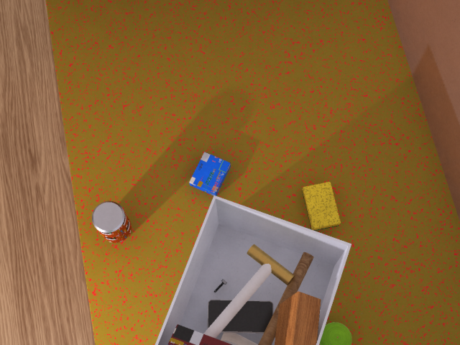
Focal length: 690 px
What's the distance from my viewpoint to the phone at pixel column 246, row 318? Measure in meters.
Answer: 1.52 m
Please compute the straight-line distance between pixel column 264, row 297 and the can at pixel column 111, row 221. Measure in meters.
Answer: 0.39 m
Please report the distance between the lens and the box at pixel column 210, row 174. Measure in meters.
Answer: 1.67 m
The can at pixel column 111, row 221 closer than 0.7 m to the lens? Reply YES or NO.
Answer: NO
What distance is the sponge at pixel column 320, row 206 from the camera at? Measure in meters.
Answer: 1.64 m
